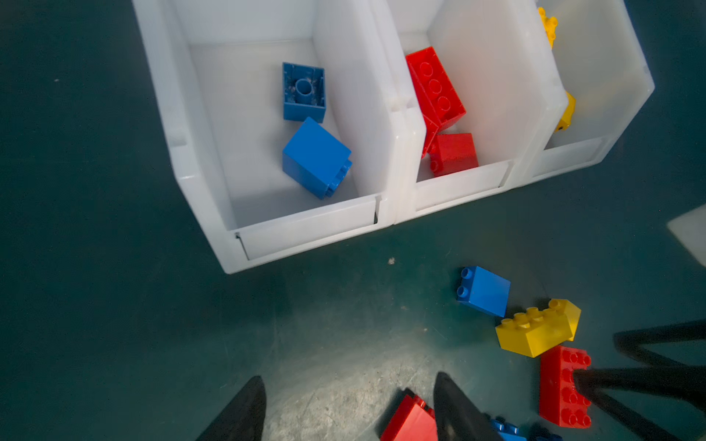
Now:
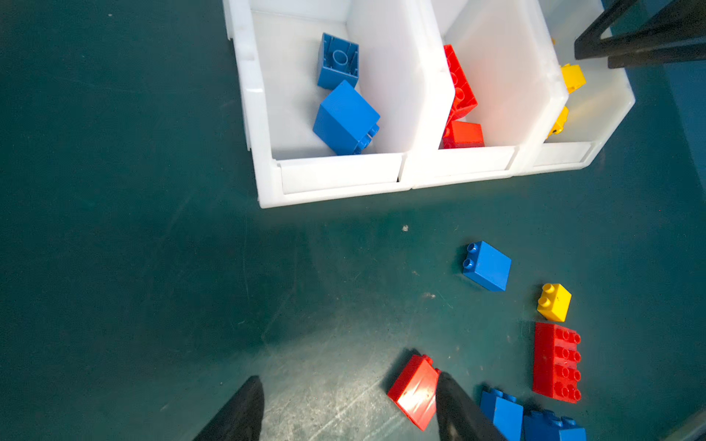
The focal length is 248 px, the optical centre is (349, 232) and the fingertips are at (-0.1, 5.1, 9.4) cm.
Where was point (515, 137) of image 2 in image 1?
[509, 149]
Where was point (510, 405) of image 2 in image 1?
[512, 436]
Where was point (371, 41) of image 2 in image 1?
[337, 61]
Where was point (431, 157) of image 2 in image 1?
[410, 192]
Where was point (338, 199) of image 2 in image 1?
[311, 249]
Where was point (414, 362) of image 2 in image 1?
[406, 404]
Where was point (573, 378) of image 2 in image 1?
[582, 403]
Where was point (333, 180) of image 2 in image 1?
[301, 236]
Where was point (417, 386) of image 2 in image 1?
[410, 428]
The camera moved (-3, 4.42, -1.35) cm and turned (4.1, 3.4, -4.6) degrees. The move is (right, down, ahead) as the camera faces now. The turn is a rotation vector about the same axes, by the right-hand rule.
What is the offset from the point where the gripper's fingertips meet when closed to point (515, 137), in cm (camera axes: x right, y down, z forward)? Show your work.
Same point in image 1: (509, 149)
Lens distortion: small
Without the rotation = (509, 149) rotated by (-4.1, -3.4, 4.6) degrees = (491, 183)
Disparity in y = 183 - 137 = 46 px
Pixels from centre = 183 - 232 = -49 px
Depth = (focal length · move down - pixels from centre · move ahead) / disparity = (248 · 4.42 - (-49) · (-1.35)) / 46 = (1096.16 - 66.15) / 46 = 1030.01 / 46 = 22.4 cm
Right of the camera ≈ 15.1 cm
Down from the camera ≈ -8.1 cm
From the fingertips = (right, down, depth) - fingertips = (15.1, -8.1, 22.4) - (-0.1, 5.1, 9.4) = (15.2, -13.2, 13.0) cm
Between the fingers? no
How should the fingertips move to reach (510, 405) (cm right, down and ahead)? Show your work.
Same point in image 1: (512, 436)
Lens distortion: small
Without the rotation = (512, 436) rotated by (-4.1, -3.4, 4.6) degrees = (484, 472)
Disparity in y = 472 - 405 = 67 px
Pixels from centre = 472 - 232 = 240 px
Depth = (focal length · move down - pixels from centre · move ahead) / disparity = (248 · 4.42 - 240 · (-1.35)) / 67 = (1096.16 - (-324)) / 67 = 1420.16 / 67 = 21.2 cm
Right of the camera ≈ 13.9 cm
Down from the camera ≈ 13.8 cm
From the fingertips = (right, down, depth) - fingertips = (13.9, 13.8, 21.2) - (-0.1, 5.1, 9.4) = (14.0, 8.7, 11.8) cm
Between the fingers? no
